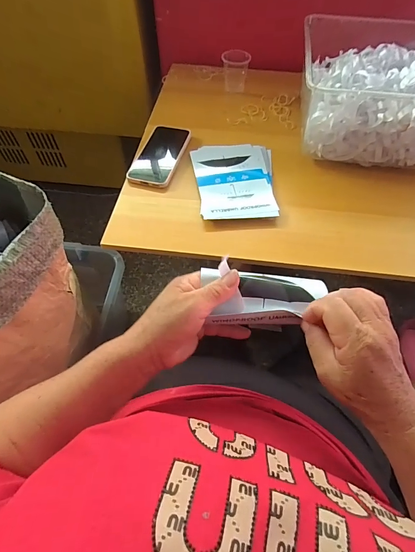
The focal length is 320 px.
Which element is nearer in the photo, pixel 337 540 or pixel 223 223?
pixel 337 540

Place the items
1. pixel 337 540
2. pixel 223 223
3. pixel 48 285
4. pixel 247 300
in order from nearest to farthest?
pixel 337 540
pixel 247 300
pixel 48 285
pixel 223 223

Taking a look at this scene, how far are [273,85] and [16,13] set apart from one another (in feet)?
2.236

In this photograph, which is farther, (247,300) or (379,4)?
(379,4)

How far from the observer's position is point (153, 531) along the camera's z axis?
147 mm

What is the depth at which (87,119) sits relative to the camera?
3.449 ft

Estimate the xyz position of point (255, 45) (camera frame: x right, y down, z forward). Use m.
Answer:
(0.145, -0.694, 0.960)

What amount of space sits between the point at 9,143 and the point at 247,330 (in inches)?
53.14

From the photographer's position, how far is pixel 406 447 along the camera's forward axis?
235mm

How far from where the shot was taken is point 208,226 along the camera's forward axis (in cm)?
50.8

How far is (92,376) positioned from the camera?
0.260 metres

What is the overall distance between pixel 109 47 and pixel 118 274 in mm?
656

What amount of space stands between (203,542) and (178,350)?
5.80 inches

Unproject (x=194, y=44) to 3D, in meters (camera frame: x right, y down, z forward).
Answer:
(-0.038, -0.699, 0.961)

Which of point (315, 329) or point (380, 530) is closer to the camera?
point (380, 530)

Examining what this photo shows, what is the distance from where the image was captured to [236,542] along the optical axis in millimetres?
153

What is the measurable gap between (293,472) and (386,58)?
639 mm

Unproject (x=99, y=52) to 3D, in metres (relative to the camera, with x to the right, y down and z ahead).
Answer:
(-0.306, -0.632, 0.901)

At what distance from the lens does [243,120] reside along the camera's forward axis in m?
0.673

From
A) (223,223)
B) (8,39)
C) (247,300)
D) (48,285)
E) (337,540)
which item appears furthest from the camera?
(8,39)

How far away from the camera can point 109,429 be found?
0.206 metres

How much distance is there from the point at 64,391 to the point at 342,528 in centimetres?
21.1

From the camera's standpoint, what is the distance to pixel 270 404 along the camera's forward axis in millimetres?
343
